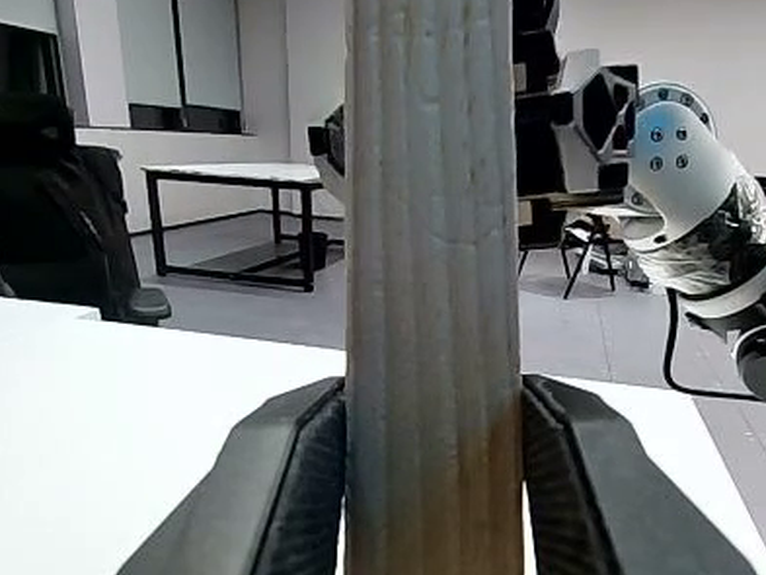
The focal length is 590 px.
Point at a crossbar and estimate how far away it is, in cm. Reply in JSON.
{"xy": [435, 236], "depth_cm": 9.1}
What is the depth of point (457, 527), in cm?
8.9
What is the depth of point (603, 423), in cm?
7.7
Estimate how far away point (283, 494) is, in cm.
6.5
